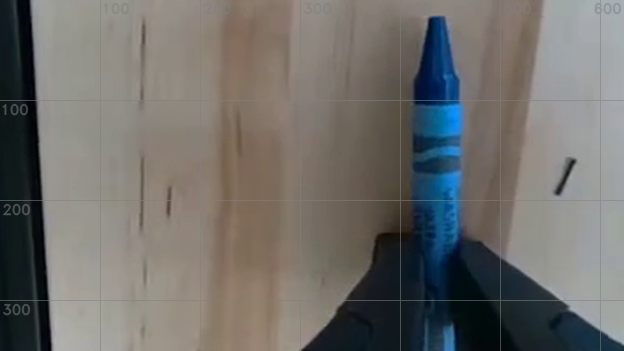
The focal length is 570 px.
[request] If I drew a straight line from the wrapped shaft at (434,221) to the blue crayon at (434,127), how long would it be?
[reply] 1.5cm
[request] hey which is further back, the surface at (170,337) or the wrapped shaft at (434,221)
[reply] the surface at (170,337)
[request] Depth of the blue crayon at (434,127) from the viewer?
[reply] 8.3cm
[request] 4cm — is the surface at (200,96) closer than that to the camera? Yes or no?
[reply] no
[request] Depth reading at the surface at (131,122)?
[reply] 10.0cm
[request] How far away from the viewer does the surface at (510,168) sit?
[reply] 8.9cm
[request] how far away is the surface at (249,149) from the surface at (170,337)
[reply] 4.0cm
